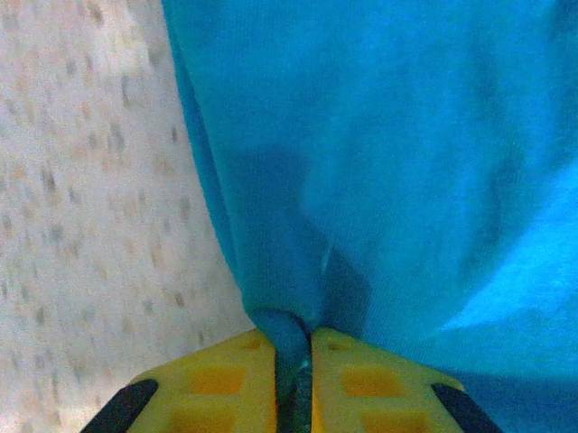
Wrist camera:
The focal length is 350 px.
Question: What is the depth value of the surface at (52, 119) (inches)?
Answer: The camera is 3.6 inches from the surface at (52, 119).

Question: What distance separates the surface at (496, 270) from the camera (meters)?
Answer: About 0.096 meters from the camera.

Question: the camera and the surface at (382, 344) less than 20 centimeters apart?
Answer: yes

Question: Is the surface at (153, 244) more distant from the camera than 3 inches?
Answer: yes

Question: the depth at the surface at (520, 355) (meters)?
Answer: The surface at (520, 355) sits about 0.097 meters away.

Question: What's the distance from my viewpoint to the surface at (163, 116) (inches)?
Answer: That's 3.7 inches.

